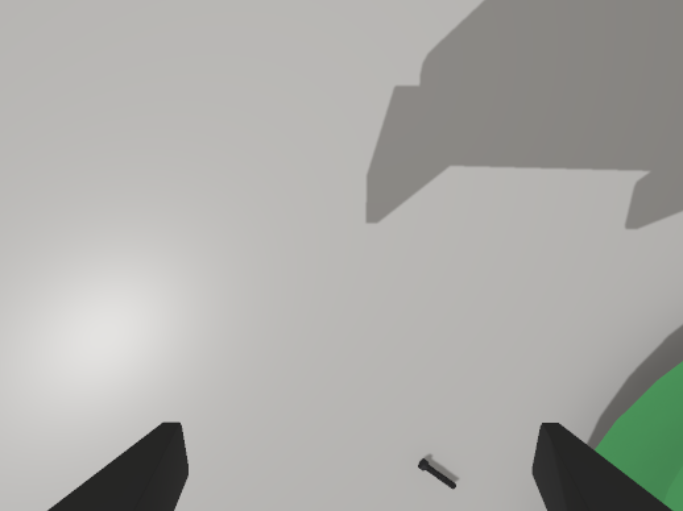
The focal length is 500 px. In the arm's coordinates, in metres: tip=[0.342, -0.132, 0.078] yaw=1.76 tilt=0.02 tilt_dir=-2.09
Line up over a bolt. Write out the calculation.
Bolt: pixel (435, 473)
Going straight down, the gripper lands at: (363, 312)
Gap right in the image ~ 0.034 m
Gap up in the image ~ -0.078 m
Image right, in the arm's axes = (cos(yaw), sin(yaw)) = (cos(1.76), sin(1.76)) = (-0.188, 0.982)
Image up, in the arm's axes = (-sin(yaw), cos(yaw)) = (-0.982, -0.188)
Move = gap right * image right + gap up * image up = 0.034 * (-0.188, 0.982) + (-0.078) * (-0.982, -0.188) = (0.070, 0.048) m
New position = tip + move = (0.342, -0.132) + (0.070, 0.048) = (0.412, -0.084) m
Distance to move = sqrt(0.070**2 + 0.048**2) = 0.085 m
Already lined up (within 0.02 m)? 0.085 >= 0.02, so no
